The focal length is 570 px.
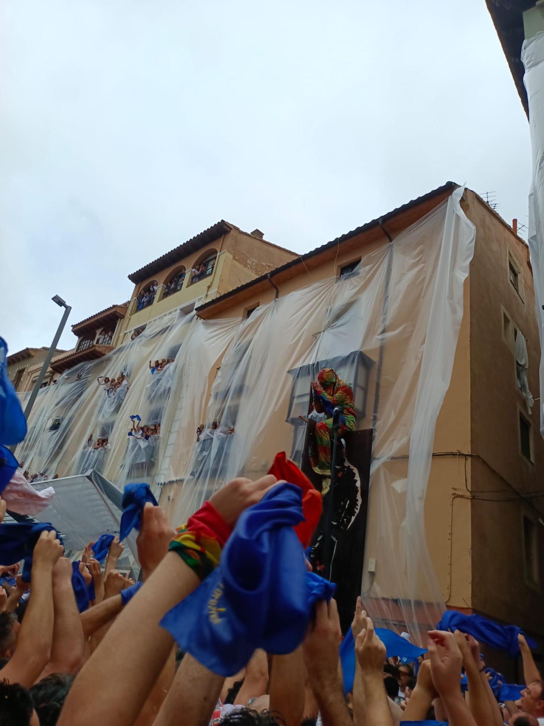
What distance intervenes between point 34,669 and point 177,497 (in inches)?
364

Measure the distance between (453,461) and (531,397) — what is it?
154 inches

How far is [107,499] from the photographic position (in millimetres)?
8977

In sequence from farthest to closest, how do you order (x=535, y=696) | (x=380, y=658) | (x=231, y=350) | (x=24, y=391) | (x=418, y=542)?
(x=24, y=391), (x=231, y=350), (x=418, y=542), (x=535, y=696), (x=380, y=658)

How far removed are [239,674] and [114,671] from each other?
181cm

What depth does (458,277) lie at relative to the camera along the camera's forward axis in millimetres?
7605

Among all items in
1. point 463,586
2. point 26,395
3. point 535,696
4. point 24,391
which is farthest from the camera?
point 24,391

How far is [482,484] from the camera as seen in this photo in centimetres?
869

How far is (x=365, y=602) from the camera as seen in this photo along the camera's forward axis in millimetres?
7480

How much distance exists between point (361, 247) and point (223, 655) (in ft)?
37.8

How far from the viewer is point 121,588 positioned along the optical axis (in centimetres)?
271

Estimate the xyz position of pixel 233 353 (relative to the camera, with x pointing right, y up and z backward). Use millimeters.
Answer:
(-769, 200, -11523)

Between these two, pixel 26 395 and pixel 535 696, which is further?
pixel 26 395

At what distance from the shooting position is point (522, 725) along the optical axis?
235 cm

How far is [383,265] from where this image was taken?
9.84 m

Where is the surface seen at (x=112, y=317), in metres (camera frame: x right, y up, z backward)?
(-6.12, 1.75, -22.09)

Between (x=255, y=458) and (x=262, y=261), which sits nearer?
(x=255, y=458)

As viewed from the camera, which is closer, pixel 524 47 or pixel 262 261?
pixel 524 47

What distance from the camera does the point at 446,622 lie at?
11.7ft

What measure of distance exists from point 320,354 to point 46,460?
28.7ft

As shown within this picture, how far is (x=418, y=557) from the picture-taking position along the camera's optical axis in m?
6.20

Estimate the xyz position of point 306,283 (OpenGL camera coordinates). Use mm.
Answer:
(782, 1796, -12945)

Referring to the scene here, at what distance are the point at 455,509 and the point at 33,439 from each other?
11.7 m
